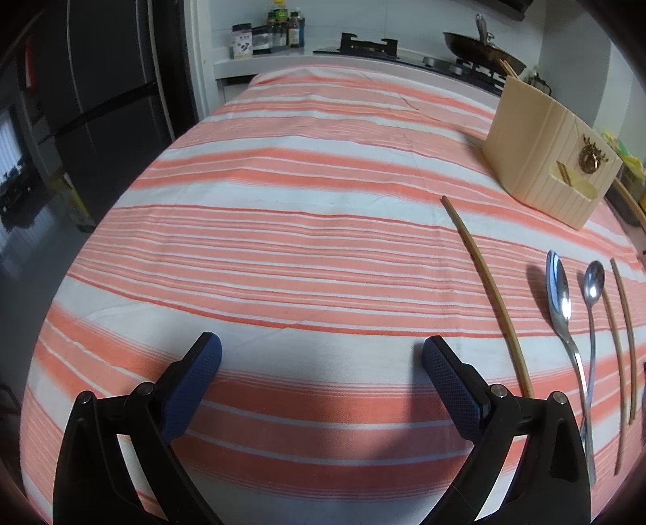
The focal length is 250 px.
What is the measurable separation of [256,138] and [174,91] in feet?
1.685

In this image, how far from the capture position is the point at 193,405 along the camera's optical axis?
75mm

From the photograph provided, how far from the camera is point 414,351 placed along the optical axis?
113mm

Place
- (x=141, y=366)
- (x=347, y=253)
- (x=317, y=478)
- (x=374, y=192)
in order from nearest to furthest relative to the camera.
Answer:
(x=317, y=478), (x=141, y=366), (x=347, y=253), (x=374, y=192)

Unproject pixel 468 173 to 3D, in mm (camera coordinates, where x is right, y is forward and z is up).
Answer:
(158, 219, 100)

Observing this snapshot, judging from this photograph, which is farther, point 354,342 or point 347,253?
point 347,253

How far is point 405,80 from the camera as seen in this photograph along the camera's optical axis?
423mm

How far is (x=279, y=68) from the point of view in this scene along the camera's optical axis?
459 mm

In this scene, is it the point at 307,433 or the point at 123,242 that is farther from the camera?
the point at 123,242

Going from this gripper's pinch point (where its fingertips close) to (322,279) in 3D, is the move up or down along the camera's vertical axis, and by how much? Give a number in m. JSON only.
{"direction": "up", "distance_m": 0.028}

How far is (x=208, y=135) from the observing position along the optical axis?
25.1cm

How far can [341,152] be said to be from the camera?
0.218 metres

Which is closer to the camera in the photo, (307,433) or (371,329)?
(307,433)

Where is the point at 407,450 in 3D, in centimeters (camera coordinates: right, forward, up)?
(3.8, 8.3, -8.1)

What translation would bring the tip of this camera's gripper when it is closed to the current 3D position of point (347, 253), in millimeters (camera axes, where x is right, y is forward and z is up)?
(16, 18, 43)

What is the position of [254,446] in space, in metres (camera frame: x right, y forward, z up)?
(-0.028, 0.084, -0.077)

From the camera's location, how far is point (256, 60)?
0.446 m

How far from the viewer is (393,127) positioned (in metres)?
0.272

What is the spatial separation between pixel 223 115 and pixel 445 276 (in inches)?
14.01

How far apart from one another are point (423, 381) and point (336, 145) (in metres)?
0.216

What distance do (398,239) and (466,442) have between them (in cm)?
12.8

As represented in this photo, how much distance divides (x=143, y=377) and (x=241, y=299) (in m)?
0.070

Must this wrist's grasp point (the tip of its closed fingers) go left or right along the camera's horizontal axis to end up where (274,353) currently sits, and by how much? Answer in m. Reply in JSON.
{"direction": "left", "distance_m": 0.022}

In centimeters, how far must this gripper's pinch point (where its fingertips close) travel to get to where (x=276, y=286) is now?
3.4

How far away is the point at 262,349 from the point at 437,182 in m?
0.198

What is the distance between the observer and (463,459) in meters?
0.077

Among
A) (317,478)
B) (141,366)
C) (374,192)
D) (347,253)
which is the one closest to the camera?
(317,478)
